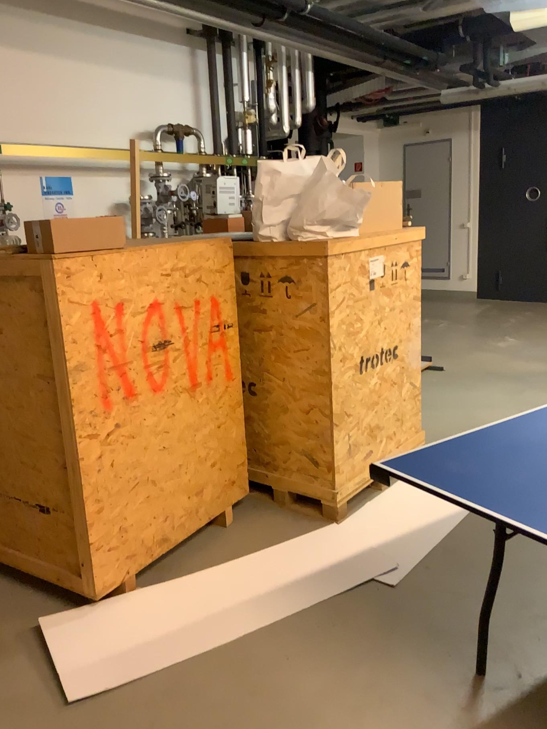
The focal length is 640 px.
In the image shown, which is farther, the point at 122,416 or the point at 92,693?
the point at 122,416

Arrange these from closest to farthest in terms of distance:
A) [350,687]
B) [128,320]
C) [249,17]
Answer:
[350,687]
[128,320]
[249,17]

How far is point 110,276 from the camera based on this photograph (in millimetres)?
2381

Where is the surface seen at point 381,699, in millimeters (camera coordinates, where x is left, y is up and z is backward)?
(-339, -1056, -2044)

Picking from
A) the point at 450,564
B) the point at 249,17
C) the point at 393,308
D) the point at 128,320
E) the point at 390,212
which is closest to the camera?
the point at 128,320

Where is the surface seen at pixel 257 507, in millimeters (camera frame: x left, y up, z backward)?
(82, -752, -3389)

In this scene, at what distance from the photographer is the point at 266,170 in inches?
118

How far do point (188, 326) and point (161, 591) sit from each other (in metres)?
1.11

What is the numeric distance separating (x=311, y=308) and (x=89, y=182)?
2157 mm

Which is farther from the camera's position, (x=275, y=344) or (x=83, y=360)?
(x=275, y=344)

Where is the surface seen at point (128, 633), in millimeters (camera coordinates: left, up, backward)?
(531, -985, -2364)

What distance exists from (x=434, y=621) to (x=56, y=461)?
155 centimetres

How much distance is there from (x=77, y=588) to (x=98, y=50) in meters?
3.50

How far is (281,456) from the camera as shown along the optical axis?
10.9 feet

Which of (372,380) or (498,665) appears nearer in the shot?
(498,665)

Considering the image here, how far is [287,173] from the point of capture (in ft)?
9.62

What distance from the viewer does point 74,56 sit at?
4.12 meters

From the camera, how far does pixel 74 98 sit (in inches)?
164

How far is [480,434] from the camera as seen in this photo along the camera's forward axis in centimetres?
215

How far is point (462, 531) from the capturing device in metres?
3.00

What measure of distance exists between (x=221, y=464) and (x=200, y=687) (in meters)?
1.16

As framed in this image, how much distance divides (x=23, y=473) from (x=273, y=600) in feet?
3.71

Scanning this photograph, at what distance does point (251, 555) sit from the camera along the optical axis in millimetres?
2891
